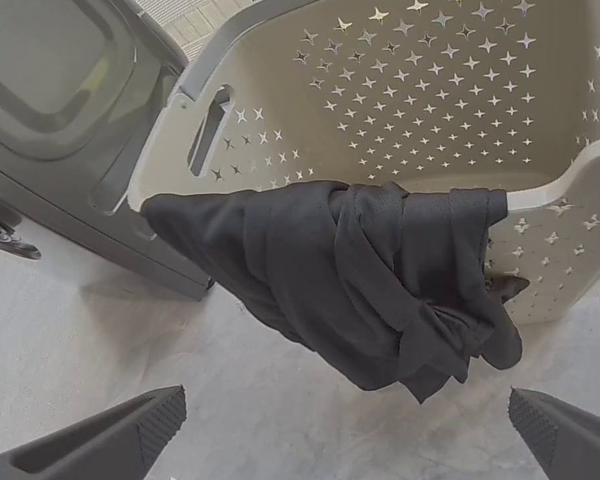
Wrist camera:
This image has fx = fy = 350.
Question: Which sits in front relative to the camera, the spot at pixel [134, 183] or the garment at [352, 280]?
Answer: The garment at [352, 280]

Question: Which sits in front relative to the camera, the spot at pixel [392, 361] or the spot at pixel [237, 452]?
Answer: The spot at pixel [392, 361]

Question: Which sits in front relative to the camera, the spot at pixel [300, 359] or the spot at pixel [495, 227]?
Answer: The spot at pixel [495, 227]

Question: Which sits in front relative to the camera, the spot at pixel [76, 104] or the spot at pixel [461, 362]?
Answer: The spot at pixel [461, 362]

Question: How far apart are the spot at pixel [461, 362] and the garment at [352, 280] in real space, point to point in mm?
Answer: 155 mm

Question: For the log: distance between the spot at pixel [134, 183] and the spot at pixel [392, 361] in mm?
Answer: 264 mm

